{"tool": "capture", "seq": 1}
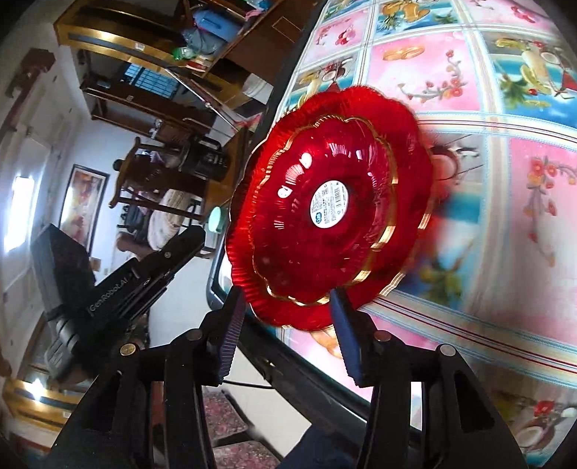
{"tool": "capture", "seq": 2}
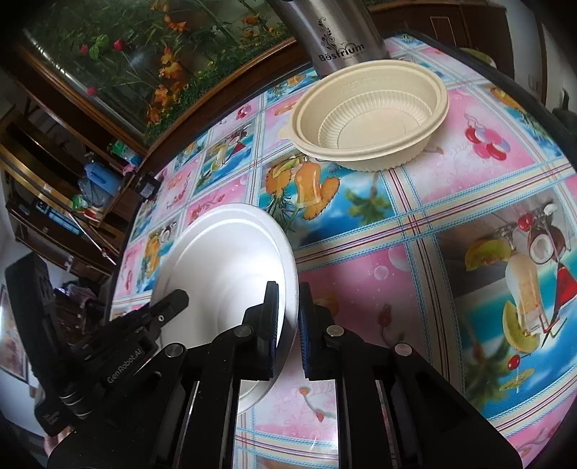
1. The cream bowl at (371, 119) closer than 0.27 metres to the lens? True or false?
True.
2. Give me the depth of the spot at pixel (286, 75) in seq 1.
Approximately 0.32 metres.
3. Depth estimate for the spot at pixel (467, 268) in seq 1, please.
Estimated at 0.10 metres.
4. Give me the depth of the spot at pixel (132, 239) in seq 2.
Roughly 0.45 metres from the viewpoint.
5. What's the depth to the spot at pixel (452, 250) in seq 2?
Close to 0.11 metres.
